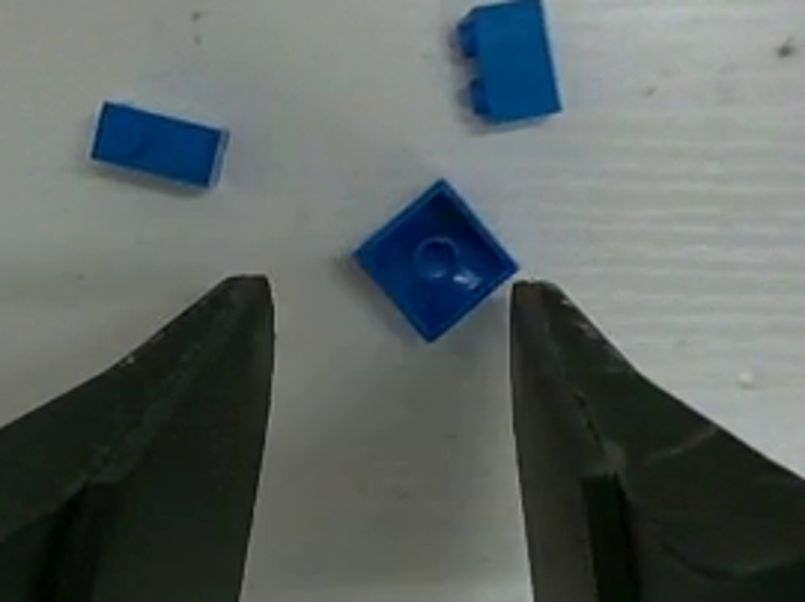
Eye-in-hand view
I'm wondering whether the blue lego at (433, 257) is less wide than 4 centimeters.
yes
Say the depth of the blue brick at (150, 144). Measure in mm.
150 millimeters
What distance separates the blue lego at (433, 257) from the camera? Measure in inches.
6.2 inches
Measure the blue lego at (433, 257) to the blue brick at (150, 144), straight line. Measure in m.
0.040 meters
